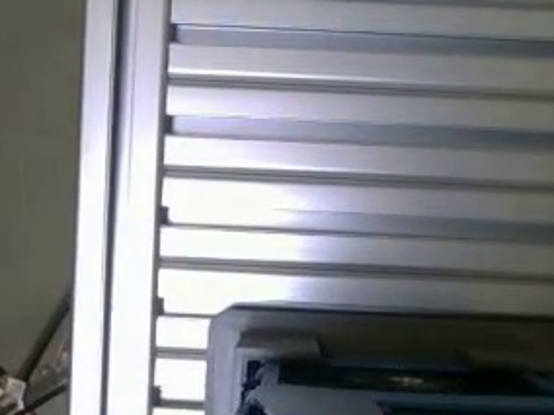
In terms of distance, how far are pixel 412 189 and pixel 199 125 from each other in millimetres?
98

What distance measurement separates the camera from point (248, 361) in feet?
0.982

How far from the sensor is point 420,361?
335mm

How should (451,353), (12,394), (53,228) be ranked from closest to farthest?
(451,353) → (12,394) → (53,228)

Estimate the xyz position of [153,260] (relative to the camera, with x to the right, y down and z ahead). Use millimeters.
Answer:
(-55, 24, 343)

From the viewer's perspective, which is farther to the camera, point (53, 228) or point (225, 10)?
point (53, 228)

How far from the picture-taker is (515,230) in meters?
0.340

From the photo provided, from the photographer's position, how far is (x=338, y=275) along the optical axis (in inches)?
13.36

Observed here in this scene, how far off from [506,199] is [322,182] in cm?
8.1

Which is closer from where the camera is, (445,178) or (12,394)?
(445,178)

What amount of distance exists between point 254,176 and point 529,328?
138 mm

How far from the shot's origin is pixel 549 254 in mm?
339

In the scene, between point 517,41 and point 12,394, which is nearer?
point 517,41

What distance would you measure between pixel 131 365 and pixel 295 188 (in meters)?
0.107

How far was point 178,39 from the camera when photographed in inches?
13.80

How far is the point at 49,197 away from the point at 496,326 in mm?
970

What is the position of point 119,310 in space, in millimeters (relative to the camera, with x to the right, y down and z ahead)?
(-70, 46, 342)

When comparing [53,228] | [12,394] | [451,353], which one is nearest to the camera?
[451,353]

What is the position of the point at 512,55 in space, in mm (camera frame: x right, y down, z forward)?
(103, -66, 343)

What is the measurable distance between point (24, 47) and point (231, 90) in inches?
37.83

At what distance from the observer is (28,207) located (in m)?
1.196

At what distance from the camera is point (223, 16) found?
34.8 centimetres

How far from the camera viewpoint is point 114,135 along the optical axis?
13.71 inches
